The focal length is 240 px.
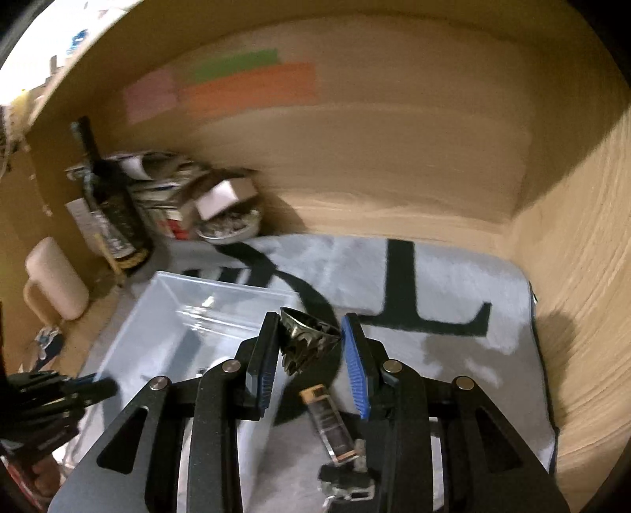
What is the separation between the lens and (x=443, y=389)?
2.58 inches

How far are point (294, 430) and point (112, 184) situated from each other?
0.37 meters

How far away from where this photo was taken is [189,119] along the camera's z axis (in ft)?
1.06

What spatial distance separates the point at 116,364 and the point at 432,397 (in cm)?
25.5

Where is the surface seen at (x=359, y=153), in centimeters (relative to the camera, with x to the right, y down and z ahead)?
(7.1, -15.1, 31.4)

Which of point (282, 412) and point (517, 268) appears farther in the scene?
point (517, 268)

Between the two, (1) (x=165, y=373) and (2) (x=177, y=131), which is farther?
(2) (x=177, y=131)

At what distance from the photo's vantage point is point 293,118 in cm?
29.9

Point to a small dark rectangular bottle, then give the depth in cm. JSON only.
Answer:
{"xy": [329, 425], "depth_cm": 17.3}

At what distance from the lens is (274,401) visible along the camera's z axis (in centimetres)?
20.2

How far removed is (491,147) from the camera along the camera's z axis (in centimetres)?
24.0

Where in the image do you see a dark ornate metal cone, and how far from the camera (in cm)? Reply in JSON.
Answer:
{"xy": [305, 339], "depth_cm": 10.6}

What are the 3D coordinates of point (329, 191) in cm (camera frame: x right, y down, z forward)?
(3.1, -10.7, 36.4)

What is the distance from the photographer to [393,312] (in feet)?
0.87

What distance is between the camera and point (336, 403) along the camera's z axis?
19.7 centimetres

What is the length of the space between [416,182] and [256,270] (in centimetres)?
26.2

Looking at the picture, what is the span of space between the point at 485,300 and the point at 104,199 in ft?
1.72

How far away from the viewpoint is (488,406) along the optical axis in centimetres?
5.1

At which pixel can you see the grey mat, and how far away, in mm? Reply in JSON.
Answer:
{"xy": [453, 284], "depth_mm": 276}

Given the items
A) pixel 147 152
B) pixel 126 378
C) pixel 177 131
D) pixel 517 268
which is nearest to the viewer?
pixel 126 378
